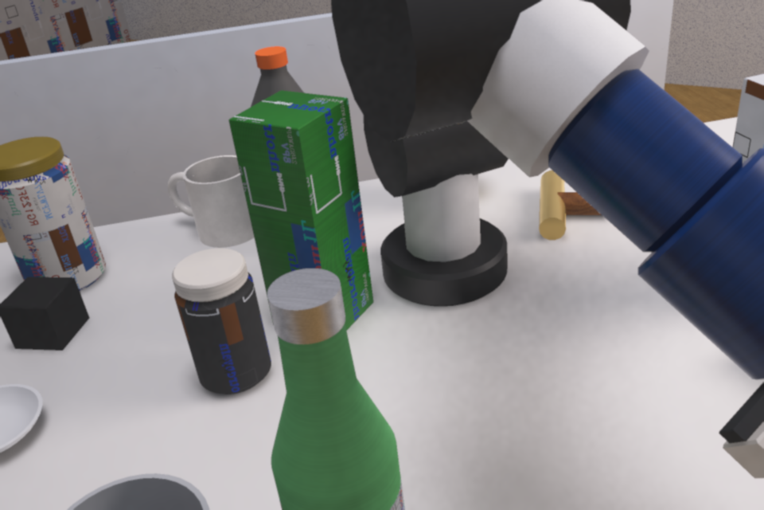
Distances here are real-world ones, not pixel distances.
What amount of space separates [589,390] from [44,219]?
520mm

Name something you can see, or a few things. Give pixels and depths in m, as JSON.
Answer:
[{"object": "bottle", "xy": [326, 407], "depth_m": 0.311}, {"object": "mug", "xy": [215, 201], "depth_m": 0.773}]

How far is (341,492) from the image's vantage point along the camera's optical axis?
1.051 feet

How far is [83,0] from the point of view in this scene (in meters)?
3.881

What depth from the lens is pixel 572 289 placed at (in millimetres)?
673

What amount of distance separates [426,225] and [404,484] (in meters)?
0.240

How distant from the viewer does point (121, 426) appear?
22.66 inches

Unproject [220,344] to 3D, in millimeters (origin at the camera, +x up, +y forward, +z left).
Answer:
(-69, 561, 124)

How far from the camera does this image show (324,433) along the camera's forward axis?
31.4 cm

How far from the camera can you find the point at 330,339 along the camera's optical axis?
0.977 feet

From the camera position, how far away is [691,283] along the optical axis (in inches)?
10.88

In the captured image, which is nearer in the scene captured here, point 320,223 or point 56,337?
point 320,223

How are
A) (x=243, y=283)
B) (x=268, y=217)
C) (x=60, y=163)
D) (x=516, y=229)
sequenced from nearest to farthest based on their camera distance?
(x=243, y=283), (x=268, y=217), (x=60, y=163), (x=516, y=229)

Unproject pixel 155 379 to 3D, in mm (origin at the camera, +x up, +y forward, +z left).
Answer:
(-106, 621, 192)

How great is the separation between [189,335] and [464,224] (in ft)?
0.841

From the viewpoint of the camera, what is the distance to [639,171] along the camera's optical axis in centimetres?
28.2

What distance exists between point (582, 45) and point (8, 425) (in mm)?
528

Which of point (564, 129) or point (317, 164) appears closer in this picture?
point (564, 129)
